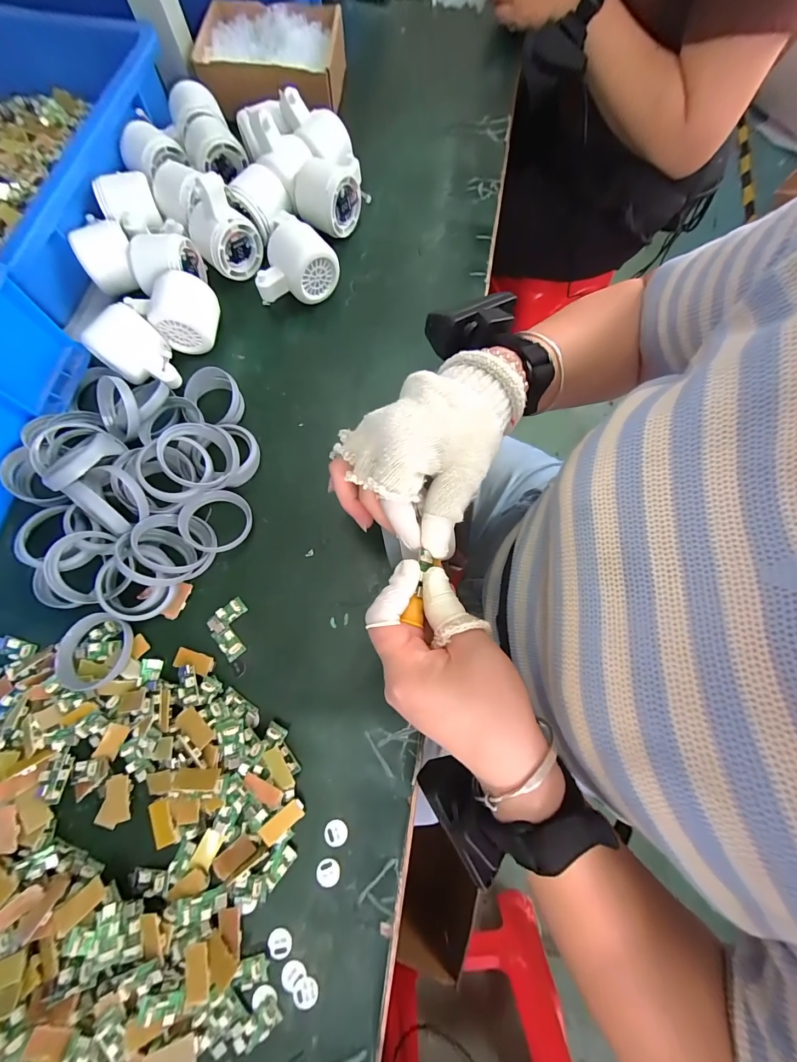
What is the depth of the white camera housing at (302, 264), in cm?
37.4
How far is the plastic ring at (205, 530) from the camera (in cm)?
33.7
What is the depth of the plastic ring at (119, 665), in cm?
30.0
